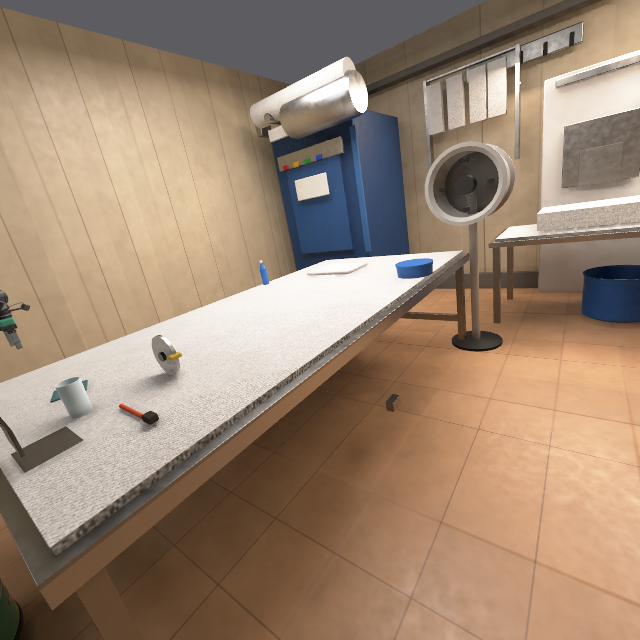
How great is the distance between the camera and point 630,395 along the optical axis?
208.4 cm

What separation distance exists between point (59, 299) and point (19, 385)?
158.4cm

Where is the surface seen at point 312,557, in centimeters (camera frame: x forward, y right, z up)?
(146.0, -3.3, -104.8)

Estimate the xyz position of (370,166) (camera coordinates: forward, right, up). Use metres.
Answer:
(4.009, 0.612, 1.861)

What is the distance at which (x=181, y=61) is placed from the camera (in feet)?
11.962

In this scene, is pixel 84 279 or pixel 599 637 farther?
pixel 84 279

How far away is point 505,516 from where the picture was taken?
4.864ft

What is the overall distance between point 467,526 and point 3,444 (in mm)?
1822

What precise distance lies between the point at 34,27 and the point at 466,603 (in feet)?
15.302

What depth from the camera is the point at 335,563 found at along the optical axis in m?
1.417

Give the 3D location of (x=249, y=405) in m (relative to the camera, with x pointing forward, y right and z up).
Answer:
(1.074, -0.229, -0.278)

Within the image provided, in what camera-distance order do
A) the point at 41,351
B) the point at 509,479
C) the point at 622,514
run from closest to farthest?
the point at 622,514 < the point at 509,479 < the point at 41,351

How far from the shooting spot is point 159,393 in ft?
4.152

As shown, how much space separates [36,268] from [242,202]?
7.875ft

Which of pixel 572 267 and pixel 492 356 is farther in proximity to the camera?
pixel 572 267

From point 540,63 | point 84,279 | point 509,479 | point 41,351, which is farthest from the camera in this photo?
point 540,63

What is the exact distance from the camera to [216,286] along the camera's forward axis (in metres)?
4.154

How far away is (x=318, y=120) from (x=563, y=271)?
10.820 feet

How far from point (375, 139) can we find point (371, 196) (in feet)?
2.311

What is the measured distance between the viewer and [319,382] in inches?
51.21

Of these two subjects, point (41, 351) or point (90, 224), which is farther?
point (90, 224)

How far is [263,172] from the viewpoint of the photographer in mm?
4663

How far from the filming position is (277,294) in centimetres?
256.8
